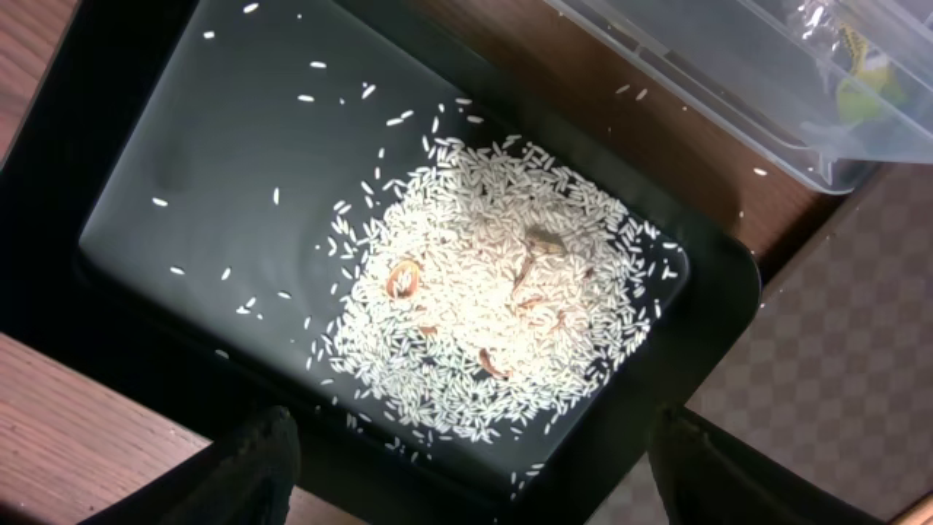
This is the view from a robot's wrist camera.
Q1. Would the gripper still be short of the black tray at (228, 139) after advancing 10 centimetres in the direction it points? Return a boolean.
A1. True

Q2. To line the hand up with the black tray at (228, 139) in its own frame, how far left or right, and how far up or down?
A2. Left 10.5 centimetres, up 3.1 centimetres.

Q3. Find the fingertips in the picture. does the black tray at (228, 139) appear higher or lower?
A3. Higher.

